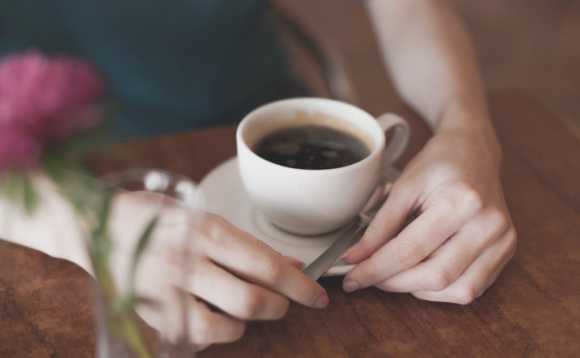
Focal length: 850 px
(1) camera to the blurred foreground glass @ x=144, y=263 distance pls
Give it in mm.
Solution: 432
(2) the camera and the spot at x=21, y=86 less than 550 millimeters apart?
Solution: Yes.
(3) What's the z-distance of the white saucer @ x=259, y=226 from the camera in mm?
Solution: 612
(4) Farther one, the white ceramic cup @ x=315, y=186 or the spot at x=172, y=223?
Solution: white ceramic cup @ x=315, y=186
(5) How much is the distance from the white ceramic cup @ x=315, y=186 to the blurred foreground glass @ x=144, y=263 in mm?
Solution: 161
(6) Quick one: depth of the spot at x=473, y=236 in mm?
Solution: 564
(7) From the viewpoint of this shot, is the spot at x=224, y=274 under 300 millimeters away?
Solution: No.
